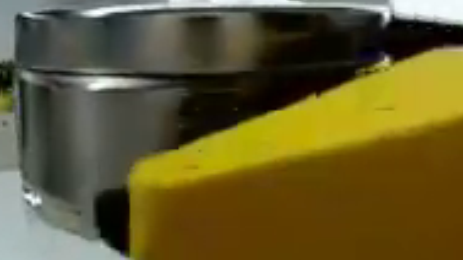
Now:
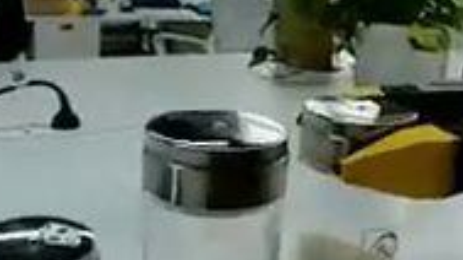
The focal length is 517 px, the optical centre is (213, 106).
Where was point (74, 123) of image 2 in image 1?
out of view
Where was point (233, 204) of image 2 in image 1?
out of view
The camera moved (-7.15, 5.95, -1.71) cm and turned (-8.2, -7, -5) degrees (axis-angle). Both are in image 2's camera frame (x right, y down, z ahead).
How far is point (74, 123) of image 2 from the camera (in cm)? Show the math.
Same point in image 1: out of view, so can't triangulate
Depth ≈ 60.3 cm
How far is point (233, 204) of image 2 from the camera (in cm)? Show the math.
Same point in image 1: out of view, so can't triangulate
Depth ≈ 17.0 cm
